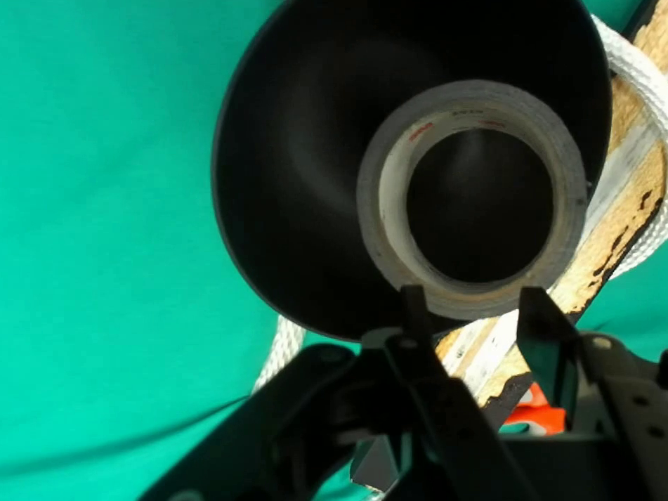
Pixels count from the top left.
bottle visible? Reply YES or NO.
NO

Measure how far the surface at (116, 36) and the surface at (86, 107) are from each other. Round it. Don't use digits.
four centimetres

i need the depth for the bowl @ (286, 171)
Round it. Don't use digits.
twenty-five centimetres

What's the range from the camera to the surface at (269, 197)? Round it. Don't use digits.
twenty-four centimetres

Locate the roll with one point.
(383, 201)

